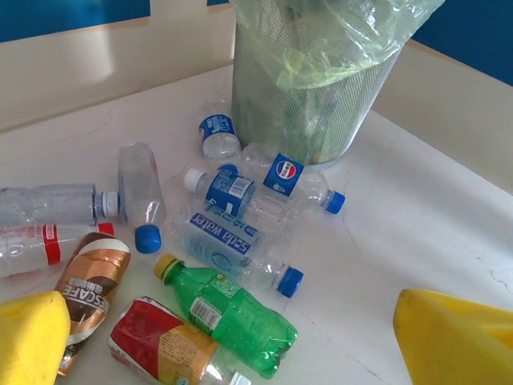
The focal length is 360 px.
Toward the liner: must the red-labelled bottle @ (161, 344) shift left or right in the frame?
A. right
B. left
A. right
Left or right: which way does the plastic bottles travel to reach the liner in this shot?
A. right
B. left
A. right
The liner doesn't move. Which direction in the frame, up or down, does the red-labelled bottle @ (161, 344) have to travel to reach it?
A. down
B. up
B. up
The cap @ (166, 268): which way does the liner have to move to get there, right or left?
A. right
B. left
B. left
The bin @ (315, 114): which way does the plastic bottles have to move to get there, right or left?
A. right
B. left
A. right
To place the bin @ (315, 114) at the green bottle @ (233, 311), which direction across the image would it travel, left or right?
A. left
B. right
A. left
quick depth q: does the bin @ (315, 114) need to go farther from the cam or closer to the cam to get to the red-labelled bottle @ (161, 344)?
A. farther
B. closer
B. closer
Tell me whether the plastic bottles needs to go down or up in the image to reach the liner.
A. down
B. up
B. up
